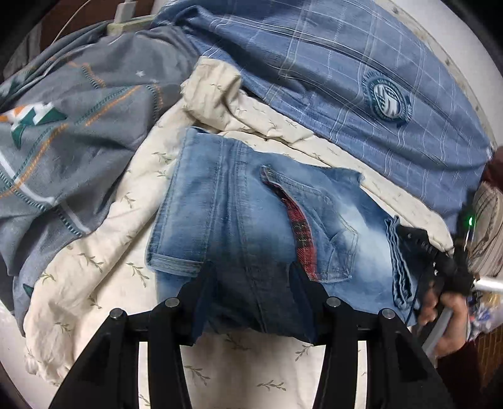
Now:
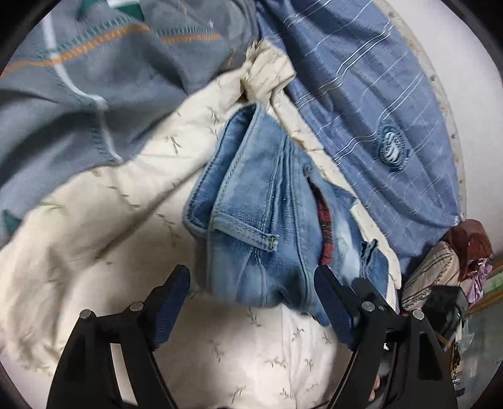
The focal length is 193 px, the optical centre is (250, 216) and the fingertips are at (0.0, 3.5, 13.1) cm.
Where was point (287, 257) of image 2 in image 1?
[232, 280]
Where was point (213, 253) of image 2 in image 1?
[159, 290]
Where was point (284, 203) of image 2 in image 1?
[226, 222]
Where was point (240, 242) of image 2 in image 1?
[174, 276]
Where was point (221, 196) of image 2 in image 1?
[162, 238]
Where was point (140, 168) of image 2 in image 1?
[102, 232]
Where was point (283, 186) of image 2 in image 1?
[225, 205]
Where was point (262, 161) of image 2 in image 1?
[198, 189]
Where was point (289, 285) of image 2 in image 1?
[240, 309]
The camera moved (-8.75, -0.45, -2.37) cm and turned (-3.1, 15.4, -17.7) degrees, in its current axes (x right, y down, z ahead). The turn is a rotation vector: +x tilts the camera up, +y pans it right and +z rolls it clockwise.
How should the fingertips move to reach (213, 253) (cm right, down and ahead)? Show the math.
In image 1: (159, 290)
Lens distortion: too large to triangulate
Depth ≈ 12.2 cm
Right of the camera = (x - centre x) · depth / focal length = (213 - 250) · 12.2 / 193 = -2.3 cm
Down from the camera = (y - centre y) · depth / focal length = (253 - 216) · 12.2 / 193 = 2.3 cm
Offset = (right, down, depth) - fingertips = (-2.3, 2.3, 12.2) - (0.0, 3.5, 13.1) = (-2.3, -1.2, -0.9) cm
Would the fingertips close on that exact spot? maybe
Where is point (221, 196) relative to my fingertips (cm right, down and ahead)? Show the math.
In image 1: (162, 238)
Lens distortion: too large to triangulate
Depth ≈ 12.6 cm
Right of the camera = (x - centre x) · depth / focal length = (221 - 250) · 12.6 / 193 = -1.9 cm
Down from the camera = (y - centre y) · depth / focal length = (196 - 216) · 12.6 / 193 = -1.3 cm
Offset = (right, down, depth) - fingertips = (-1.9, -1.3, 12.6) - (0.0, 3.5, 13.1) = (-1.9, -4.8, -0.5) cm
Would the fingertips close on that exact spot? no
